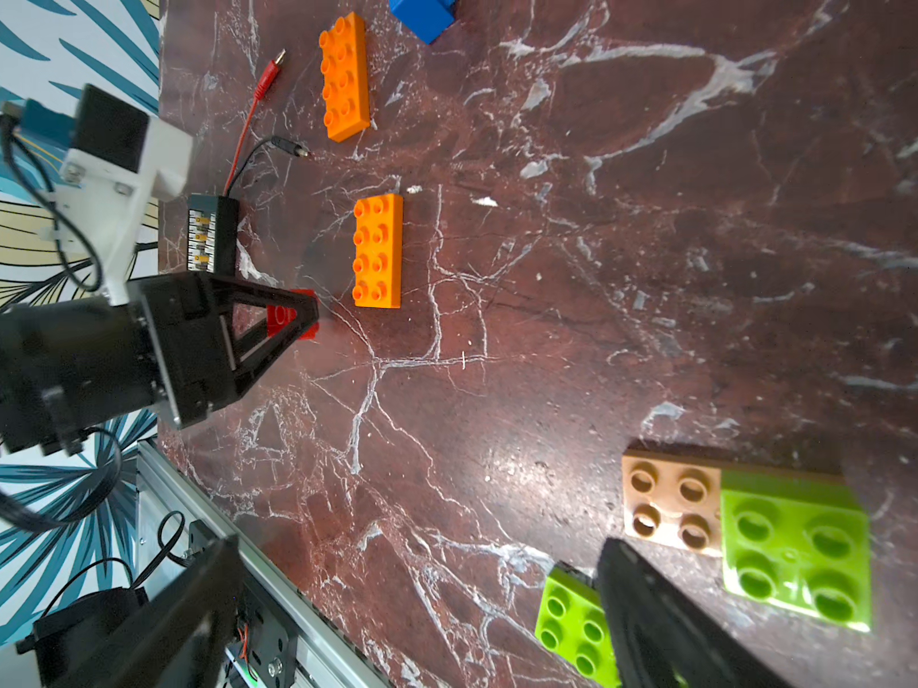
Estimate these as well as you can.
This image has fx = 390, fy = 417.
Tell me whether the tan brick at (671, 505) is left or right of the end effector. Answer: Looks like right.
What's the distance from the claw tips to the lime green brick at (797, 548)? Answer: Looks like 11.2 centimetres.
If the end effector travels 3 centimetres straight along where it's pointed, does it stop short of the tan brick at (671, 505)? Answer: Yep
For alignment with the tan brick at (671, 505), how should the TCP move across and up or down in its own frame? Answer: It's 9.7 centimetres right and 3.3 centimetres down.
